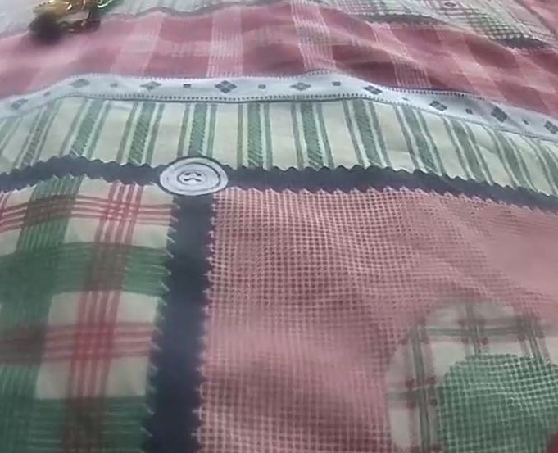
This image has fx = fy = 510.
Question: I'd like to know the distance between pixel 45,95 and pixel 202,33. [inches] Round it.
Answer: 4

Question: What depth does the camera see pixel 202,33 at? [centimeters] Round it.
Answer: 28

